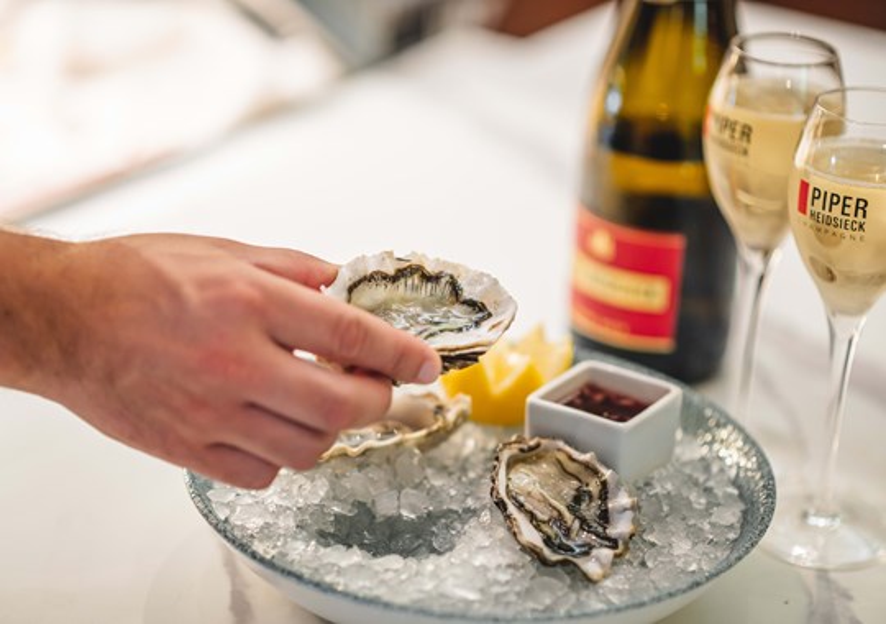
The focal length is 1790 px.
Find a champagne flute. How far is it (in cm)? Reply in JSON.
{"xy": [758, 161], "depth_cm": 88.6}
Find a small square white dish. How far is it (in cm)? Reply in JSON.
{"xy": [604, 431], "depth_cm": 80.6}
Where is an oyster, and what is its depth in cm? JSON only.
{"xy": [430, 301], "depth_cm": 77.4}
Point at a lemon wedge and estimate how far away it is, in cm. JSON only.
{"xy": [509, 376], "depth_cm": 89.0}
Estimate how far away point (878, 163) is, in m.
0.793
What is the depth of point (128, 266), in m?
0.704
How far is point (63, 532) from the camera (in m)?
0.851
